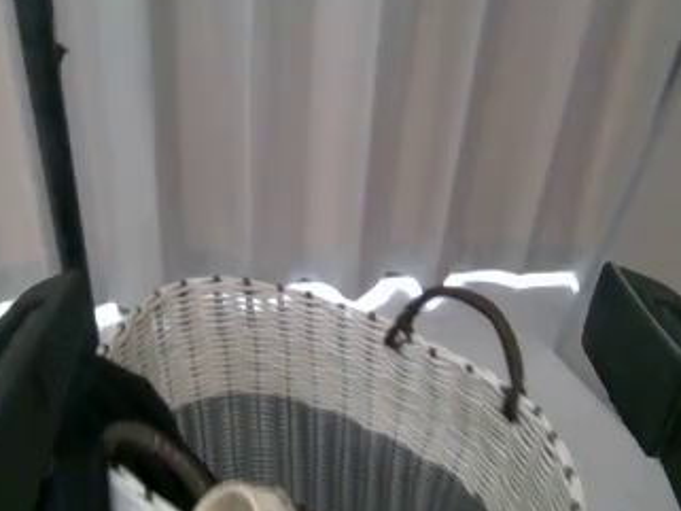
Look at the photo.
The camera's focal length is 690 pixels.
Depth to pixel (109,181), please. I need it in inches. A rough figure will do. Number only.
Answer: 40
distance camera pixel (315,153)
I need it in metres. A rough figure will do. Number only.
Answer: 1.08
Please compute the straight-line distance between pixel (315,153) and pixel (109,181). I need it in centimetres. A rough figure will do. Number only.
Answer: 32
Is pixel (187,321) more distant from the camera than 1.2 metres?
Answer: no
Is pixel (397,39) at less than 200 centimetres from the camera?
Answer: yes
